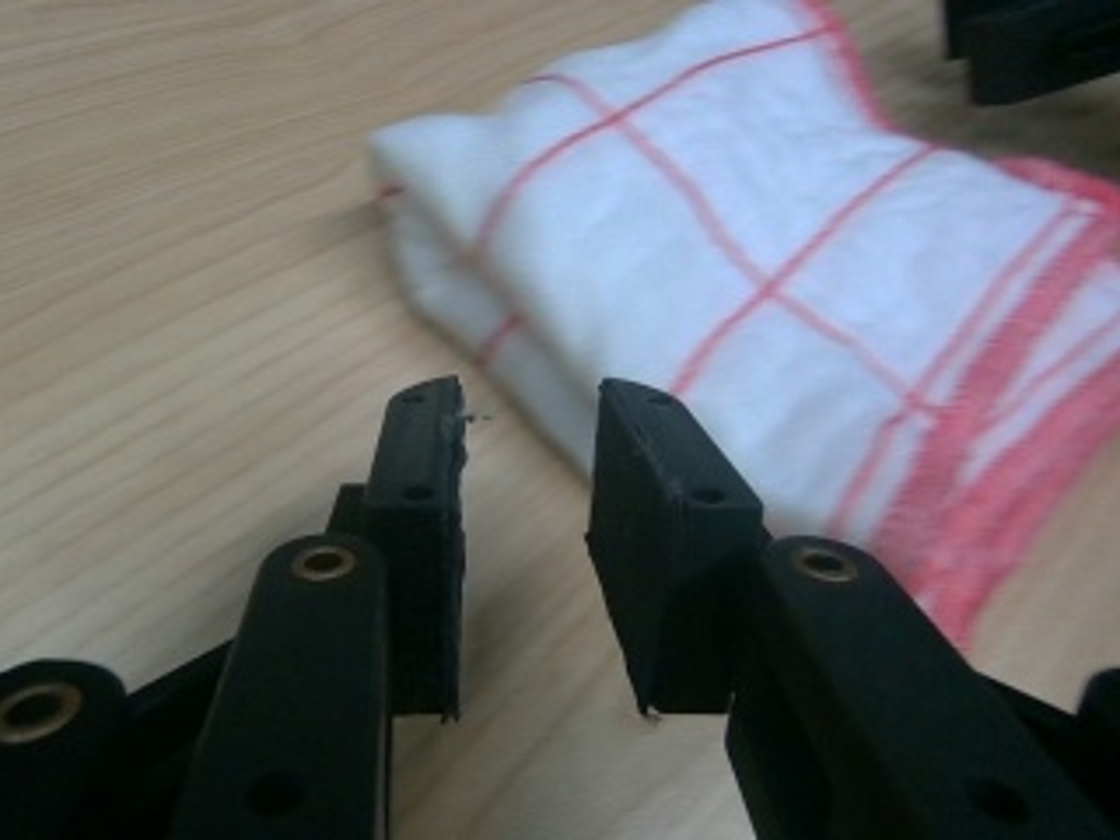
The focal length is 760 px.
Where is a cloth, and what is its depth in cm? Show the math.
Position in the image: (771, 264)
Opposite edges: (498, 110), (1079, 468)
Apparent size = √((1079 − 498)² + (468 − 110)²) = 682 px
Actual size ≈ 13.8 cm
Depth = focal length × actual size ÷ apparent size = 760 × 13.8 ÷ 682 = 15.4 cm
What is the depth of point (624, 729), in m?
0.12
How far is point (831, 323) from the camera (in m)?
0.14
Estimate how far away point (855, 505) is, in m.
0.13
